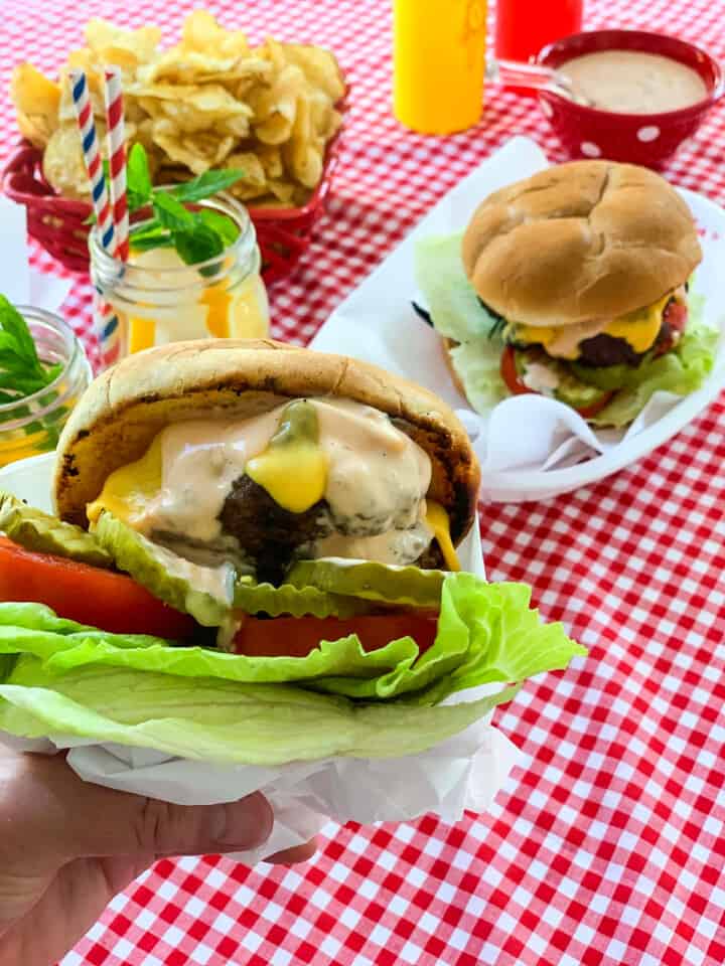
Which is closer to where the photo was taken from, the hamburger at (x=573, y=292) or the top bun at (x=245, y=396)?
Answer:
The top bun.
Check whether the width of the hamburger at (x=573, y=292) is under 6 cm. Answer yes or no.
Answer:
No.
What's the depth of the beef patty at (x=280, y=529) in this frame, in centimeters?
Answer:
Roughly 51.2 cm.
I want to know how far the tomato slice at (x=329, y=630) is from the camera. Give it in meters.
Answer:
Roughly 0.504 m.
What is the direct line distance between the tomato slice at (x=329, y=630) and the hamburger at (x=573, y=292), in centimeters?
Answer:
Roughly 27.5 cm.
